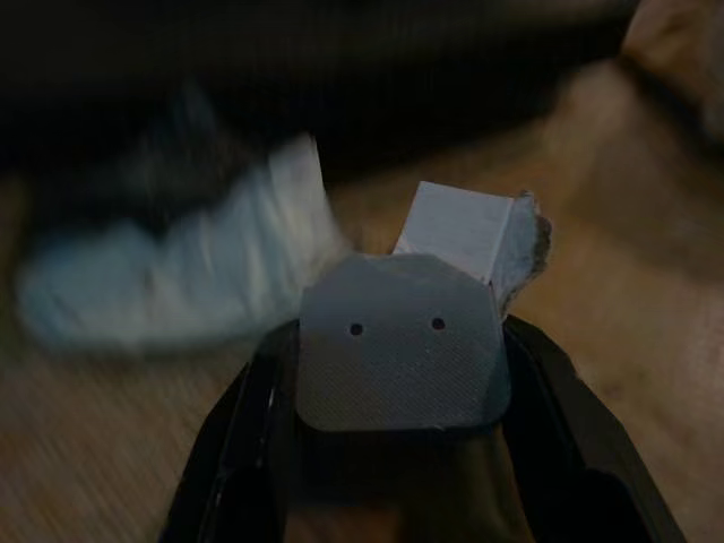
depth check: the spot at pixel (442, 499) vs the spot at pixel (171, 514), which is farther Answer: Probably the spot at pixel (442, 499).
Does the spot at pixel (458, 173) fall at a range of less than 7 centimeters from the camera? Answer: no
Which is closer: the spot at pixel (553, 404), the spot at pixel (665, 294)? Answer: The spot at pixel (553, 404) is nearer the lens.
Estimate depth: the spot at pixel (489, 251). Answer: About 11.4 centimeters.
